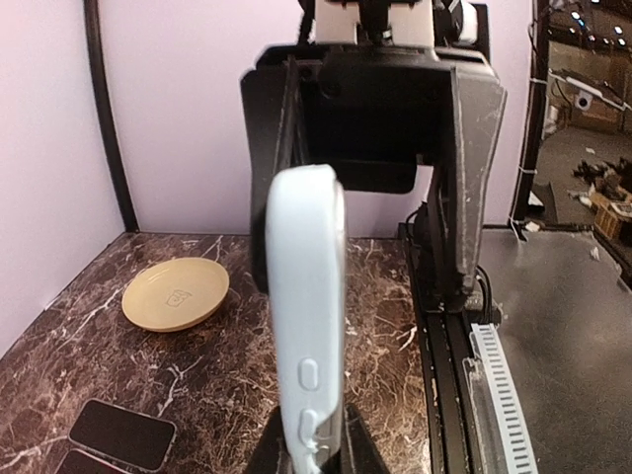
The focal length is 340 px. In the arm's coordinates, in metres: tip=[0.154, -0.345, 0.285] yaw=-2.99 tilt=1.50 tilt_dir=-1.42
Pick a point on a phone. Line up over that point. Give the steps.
Phone: pixel (134, 438)
Going straight down, the gripper lands at: (316, 418)
Error right in the image ≈ -0.224 m
Error up in the image ≈ 0.116 m (as if seen from straight overhead; perspective puts the point's pixel below the landing spot)
Image right, in the arm's axes = (cos(yaw), sin(yaw)) = (cos(-2.99), sin(-2.99)) = (-0.989, -0.151)
Image up, in the arm's axes = (-sin(yaw), cos(yaw)) = (0.151, -0.989)
Move = error right × image right + error up × image up = -0.224 × (-0.989, -0.151) + 0.116 × (0.151, -0.989) = (0.239, -0.081) m
Goal = tip + move = (0.154, -0.345) + (0.239, -0.081) = (0.393, -0.426) m
Length of the move = √(0.239² + (-0.081)²) = 0.252 m
Lined up to begin with (within 0.02 m)? 0.252 ≥ 0.02, so no
